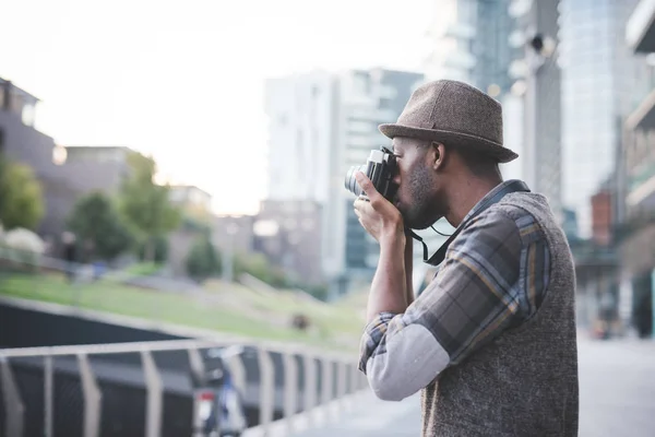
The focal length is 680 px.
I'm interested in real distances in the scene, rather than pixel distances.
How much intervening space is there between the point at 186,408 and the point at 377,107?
4.26m

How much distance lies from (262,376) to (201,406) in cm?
159

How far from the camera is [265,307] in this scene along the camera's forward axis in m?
32.4

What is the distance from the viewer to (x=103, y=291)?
20094 mm

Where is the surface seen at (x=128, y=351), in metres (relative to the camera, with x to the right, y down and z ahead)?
(-1.68, 1.12, 5.74)

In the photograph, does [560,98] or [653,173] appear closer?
[560,98]

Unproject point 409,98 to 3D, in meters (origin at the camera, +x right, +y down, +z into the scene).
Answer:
(0.20, -0.28, 1.61)

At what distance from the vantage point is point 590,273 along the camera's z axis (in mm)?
53688

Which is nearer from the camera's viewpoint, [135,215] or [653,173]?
[653,173]

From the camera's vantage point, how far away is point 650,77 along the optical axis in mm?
20094

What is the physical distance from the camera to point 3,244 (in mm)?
28625

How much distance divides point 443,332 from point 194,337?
61.1ft

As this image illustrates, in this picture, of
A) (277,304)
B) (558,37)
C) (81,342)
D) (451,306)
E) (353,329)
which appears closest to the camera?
(451,306)

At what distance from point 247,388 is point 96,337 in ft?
39.8

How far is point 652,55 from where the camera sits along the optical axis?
18.3m

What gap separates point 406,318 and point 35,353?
4574 millimetres

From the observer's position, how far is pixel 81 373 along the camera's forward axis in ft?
18.0

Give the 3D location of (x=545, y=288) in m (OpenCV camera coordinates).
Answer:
(0.42, 0.14, 1.33)

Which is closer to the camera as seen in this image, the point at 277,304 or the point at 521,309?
the point at 521,309

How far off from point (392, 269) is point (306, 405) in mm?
7803

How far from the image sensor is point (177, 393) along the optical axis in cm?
816

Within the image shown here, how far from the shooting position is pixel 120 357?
6.62 m

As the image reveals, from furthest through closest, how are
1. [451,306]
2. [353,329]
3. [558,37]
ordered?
[353,329] → [558,37] → [451,306]
